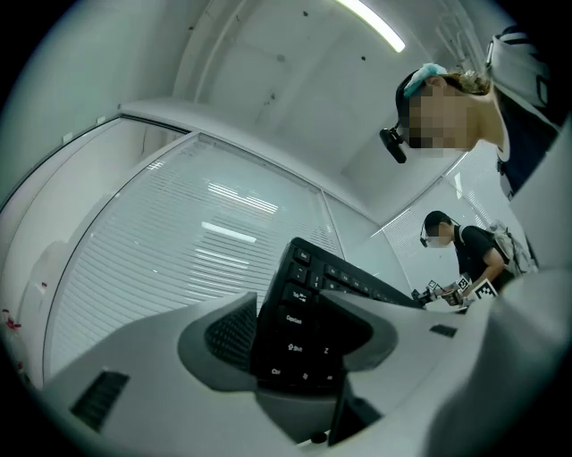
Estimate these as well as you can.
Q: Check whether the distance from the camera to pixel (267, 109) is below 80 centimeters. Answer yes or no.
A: no
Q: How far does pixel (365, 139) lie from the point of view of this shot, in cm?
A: ~199.0 centimeters
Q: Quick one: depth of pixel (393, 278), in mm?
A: ~1069 millimeters
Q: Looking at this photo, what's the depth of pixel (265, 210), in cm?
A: ~75.6 centimeters
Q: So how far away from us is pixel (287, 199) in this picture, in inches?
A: ~37.7 inches
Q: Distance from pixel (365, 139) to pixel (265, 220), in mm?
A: ~2554 millimeters
